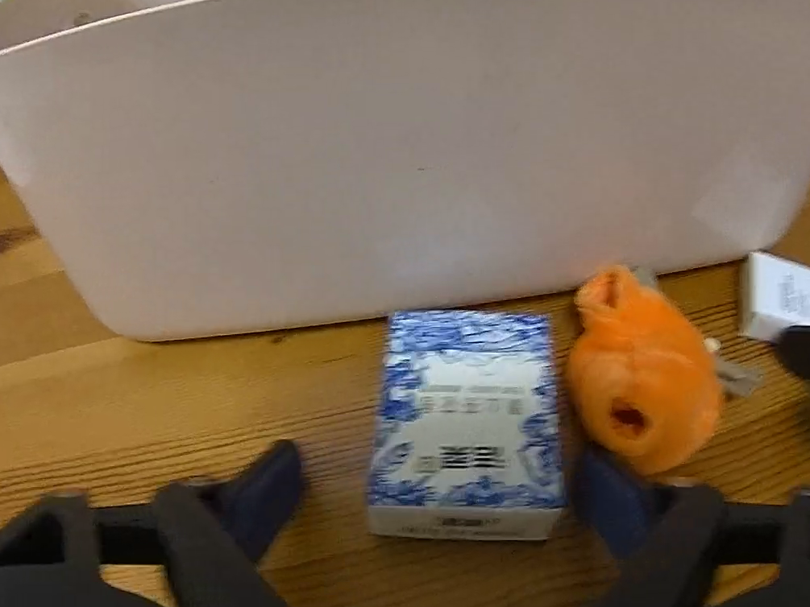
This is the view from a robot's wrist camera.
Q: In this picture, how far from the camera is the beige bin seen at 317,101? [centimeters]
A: 12.5 centimeters or so.
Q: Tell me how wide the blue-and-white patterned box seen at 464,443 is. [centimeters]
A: About 4.7 centimeters.
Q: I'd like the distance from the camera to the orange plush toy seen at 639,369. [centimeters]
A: The camera is 15.6 centimeters from the orange plush toy seen at 639,369.
